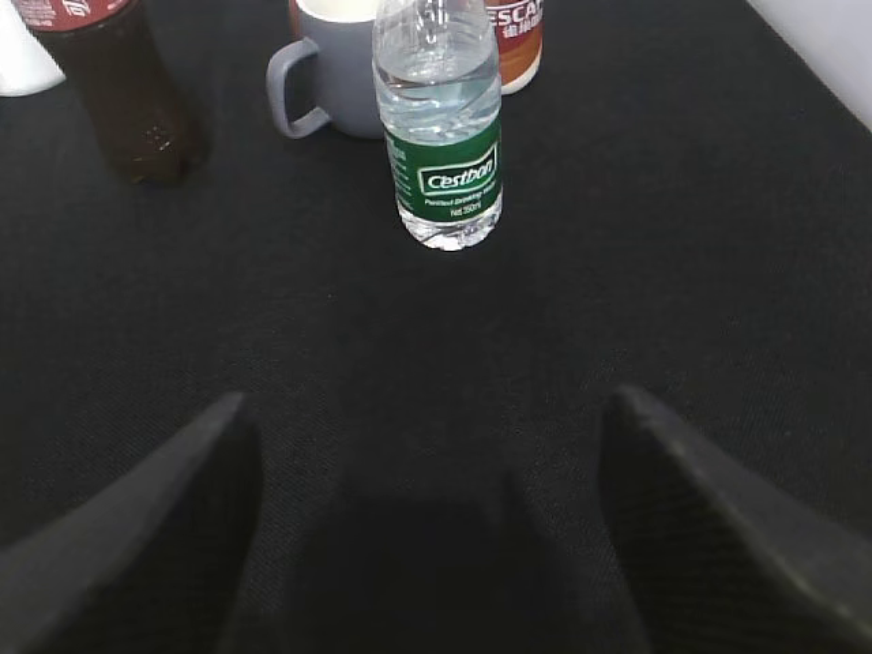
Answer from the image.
Operator: For a straight-on approach to the cup @ (334, 27), what lateral and vertical repositioning does the gripper need first? A rough figure will do. Use a full sentence.
Robot: The planar move that aligns the end effector with the cup @ (334, 27) is 0.04 m left and 0.06 m up.
Operator: Would the hand remain short of the cup @ (334, 27) following a 0.3 m forward move along its axis? Write 1 for yes and 0 for no.
Robot: 0
